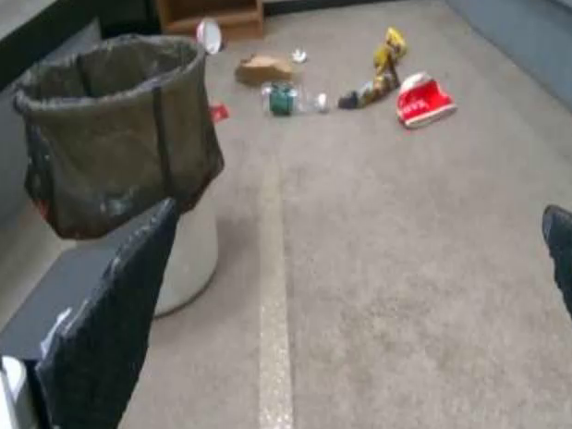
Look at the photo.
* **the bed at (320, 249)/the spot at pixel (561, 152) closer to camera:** Bed not found.
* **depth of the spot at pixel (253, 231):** 76.8 cm.
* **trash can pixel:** (118, 141)
